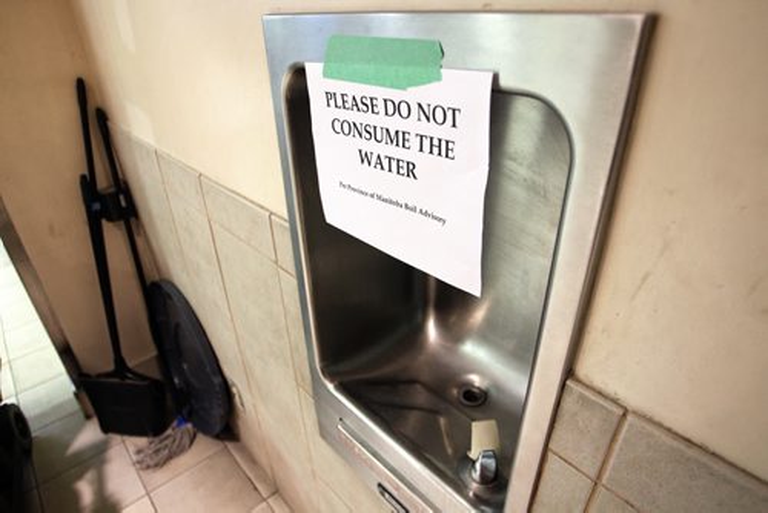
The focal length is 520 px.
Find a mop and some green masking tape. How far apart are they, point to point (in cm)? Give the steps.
Mop: at (172, 347), depth ≈ 146.0 cm
Green masking tape: at (383, 60), depth ≈ 53.4 cm
Difference across the image ≈ 74.5 cm
Depth difference = 146.0 - 53.4 = 92.6 cm
Total distance = sqrt(difference across the image^2 + depth difference^2) = sqrt(74.5^2 + 92.6^2) = 118.8 cm
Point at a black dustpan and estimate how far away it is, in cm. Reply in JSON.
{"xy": [120, 383], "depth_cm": 146.8}
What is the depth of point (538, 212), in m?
0.67
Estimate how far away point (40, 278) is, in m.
1.37
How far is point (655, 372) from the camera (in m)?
0.48
